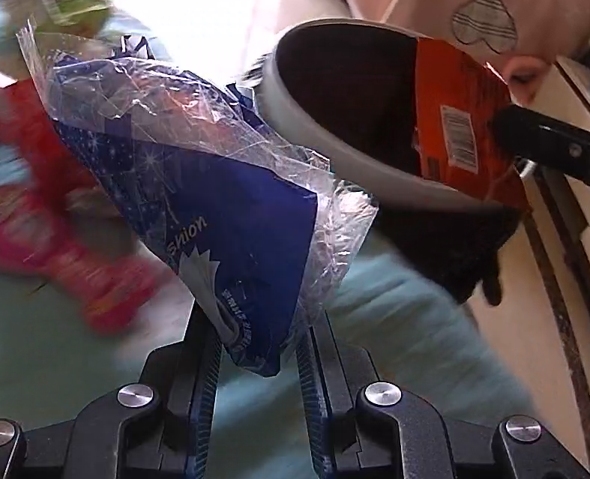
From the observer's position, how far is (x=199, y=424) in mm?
77

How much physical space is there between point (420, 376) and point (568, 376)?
90.1 centimetres

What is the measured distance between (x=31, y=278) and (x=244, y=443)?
0.124m

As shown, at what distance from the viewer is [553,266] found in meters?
1.044

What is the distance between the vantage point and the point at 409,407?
7.6 cm

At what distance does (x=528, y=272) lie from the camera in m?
1.011

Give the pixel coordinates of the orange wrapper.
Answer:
[458,120]

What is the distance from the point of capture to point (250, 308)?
3.84 inches

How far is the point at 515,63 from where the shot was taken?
1.237 meters

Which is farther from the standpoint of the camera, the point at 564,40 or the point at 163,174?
the point at 564,40

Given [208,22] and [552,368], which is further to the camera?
[208,22]

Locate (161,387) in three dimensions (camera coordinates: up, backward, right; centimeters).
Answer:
(-2.9, -8.4, -2.5)

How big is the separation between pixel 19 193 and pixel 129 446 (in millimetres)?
177

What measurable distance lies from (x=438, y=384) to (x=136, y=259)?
0.143 meters

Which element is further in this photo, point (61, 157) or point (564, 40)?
point (564, 40)

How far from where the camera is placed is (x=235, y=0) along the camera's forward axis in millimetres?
1585

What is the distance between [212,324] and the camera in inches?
4.01

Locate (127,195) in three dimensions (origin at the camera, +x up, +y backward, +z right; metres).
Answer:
(0.010, -0.107, -0.040)
